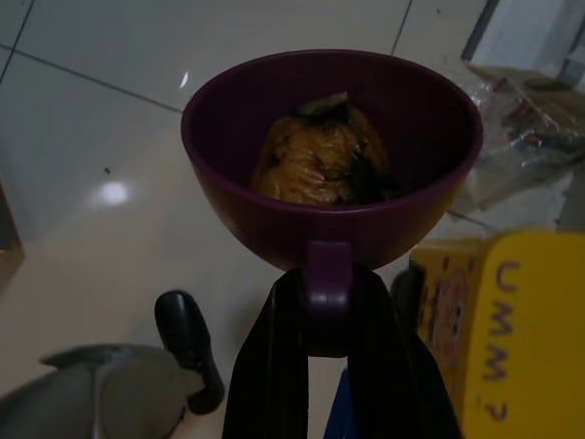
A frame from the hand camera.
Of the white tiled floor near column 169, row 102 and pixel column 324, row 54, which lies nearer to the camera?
pixel column 324, row 54
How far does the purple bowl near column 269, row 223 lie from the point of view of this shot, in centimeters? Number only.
10.3
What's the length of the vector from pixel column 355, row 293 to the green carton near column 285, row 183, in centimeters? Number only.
not in frame
